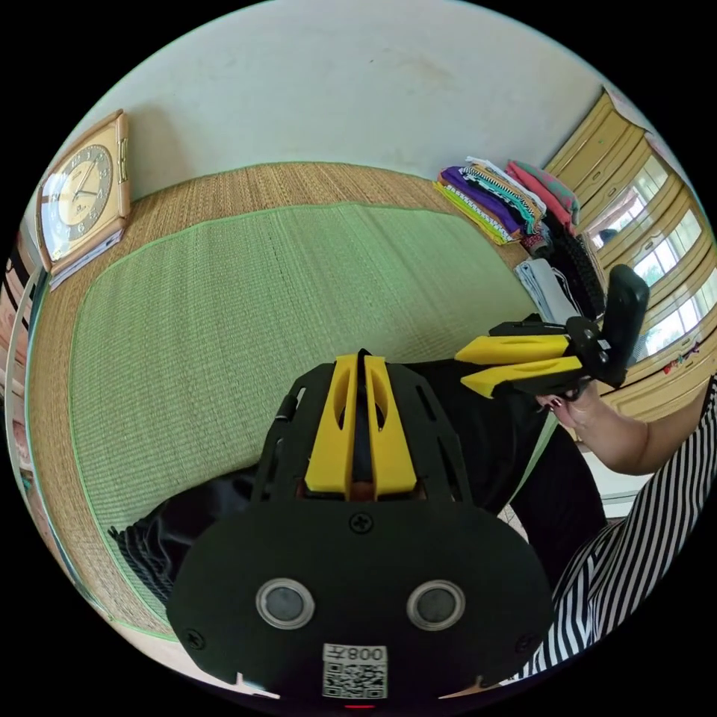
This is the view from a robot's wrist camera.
What depth does the camera see the spot at pixel (425, 208) at? A rough figure will do. Don't use digits.
Sixty-three centimetres.
How far off is the spot at pixel (242, 450) from whoever took this picture? A rough figure will do. Don't use digits.
Twenty-five centimetres.
What's the z-distance of the spot at pixel (455, 298) from the camera? A rough figure will do. Don't use digits.
Forty-eight centimetres.
